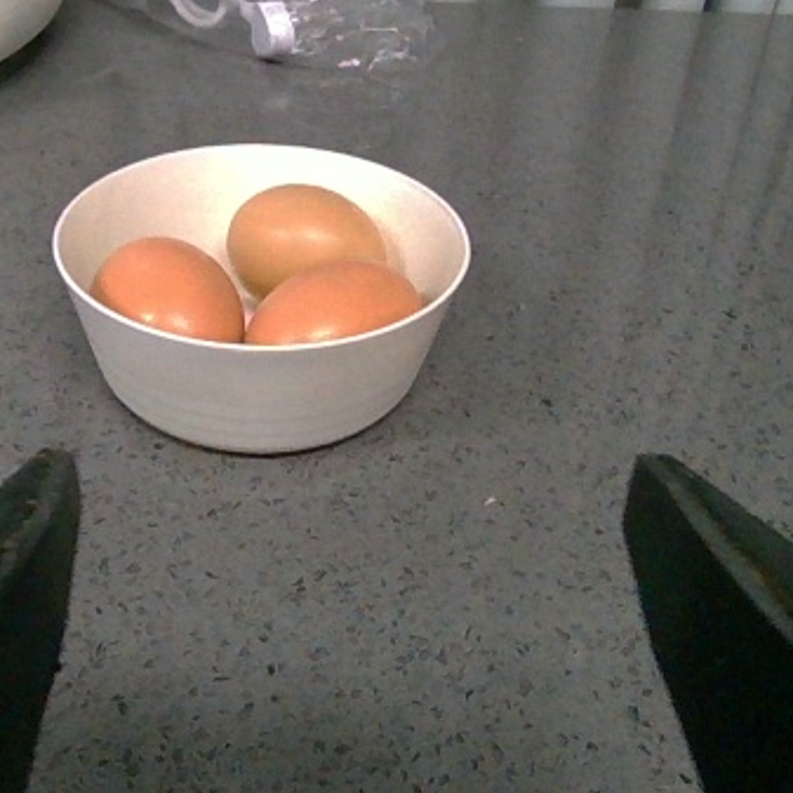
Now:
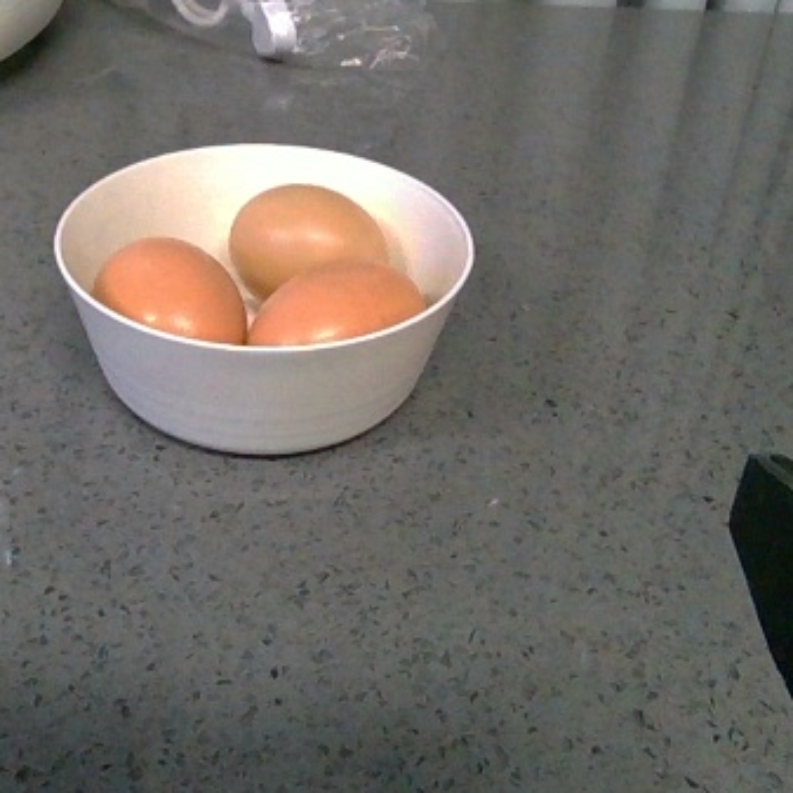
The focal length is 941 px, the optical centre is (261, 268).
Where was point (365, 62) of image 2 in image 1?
[364, 63]
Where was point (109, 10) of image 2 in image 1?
[108, 11]
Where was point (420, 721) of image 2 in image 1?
[415, 717]
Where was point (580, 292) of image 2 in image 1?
[577, 292]
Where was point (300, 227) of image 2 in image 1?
[297, 226]
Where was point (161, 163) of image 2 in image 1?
[159, 163]
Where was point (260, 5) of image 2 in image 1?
[258, 6]
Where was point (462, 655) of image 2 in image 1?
[458, 652]
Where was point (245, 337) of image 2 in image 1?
[243, 336]
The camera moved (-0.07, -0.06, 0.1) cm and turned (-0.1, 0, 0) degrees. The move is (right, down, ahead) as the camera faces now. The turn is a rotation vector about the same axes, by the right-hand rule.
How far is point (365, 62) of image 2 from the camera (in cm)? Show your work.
In image 1: (364, 63)
Lens distortion: small
Corrected for the turn = (364, 63) rotated by (0.1, 0, 0) degrees = (364, 61)
Parallax in x = 364 - 365 = -1 px, too small to triangulate
Depth by eye: about 53.8 cm
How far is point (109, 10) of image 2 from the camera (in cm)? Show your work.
In image 1: (108, 11)
Lens distortion: small
Corrected for the turn = (108, 11) rotated by (0.1, 0, 0) degrees = (108, 9)
Parallax in x = 108 - 109 = -1 px, too small to triangulate
Depth by eye: about 63.7 cm
